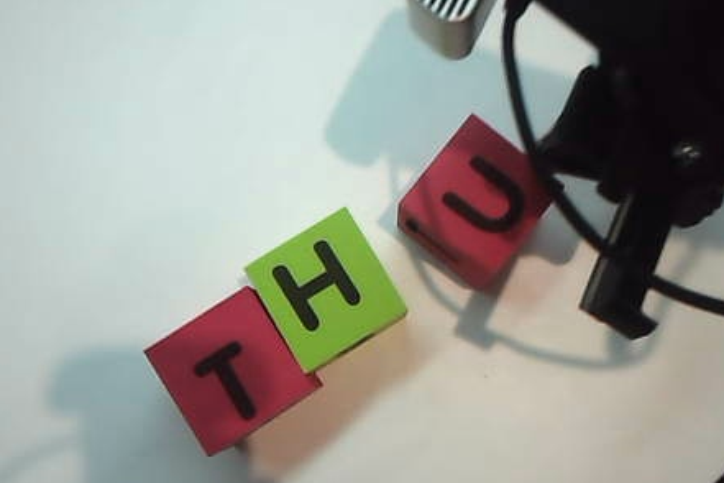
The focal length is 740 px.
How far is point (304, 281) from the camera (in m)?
0.311
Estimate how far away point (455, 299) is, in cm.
36.0
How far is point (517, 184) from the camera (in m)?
0.315
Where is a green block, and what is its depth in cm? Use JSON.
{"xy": [325, 291], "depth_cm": 31.1}
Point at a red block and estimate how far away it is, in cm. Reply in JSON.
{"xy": [227, 367], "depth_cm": 30.6}
